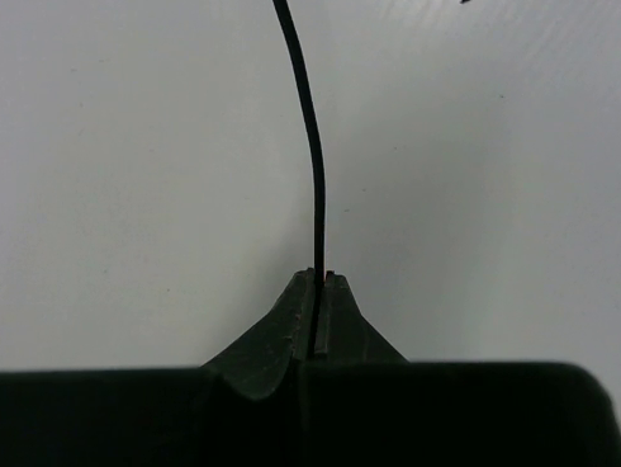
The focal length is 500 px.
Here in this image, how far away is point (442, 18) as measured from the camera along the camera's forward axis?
5.77 inches

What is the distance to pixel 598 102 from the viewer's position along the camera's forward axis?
0.474 ft

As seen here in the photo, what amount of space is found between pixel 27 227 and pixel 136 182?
53 millimetres

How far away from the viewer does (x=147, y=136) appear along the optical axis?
0.179m

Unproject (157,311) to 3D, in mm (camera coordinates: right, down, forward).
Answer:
(-61, 31, 203)

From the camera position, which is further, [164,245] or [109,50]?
[164,245]

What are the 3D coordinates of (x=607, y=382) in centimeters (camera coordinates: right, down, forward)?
(10.8, 5.4, 17.4)

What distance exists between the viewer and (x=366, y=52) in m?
0.154

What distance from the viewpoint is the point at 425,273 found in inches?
6.86

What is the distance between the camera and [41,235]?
0.663ft

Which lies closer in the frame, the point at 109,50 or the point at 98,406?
the point at 98,406

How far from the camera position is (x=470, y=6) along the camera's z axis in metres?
0.144

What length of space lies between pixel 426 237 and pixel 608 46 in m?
0.081

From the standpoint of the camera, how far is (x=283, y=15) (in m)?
0.156

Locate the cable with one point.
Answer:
[306,109]

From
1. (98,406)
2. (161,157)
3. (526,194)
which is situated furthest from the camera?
(161,157)

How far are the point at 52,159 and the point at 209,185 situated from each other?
0.061 meters

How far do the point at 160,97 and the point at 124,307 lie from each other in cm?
8.6
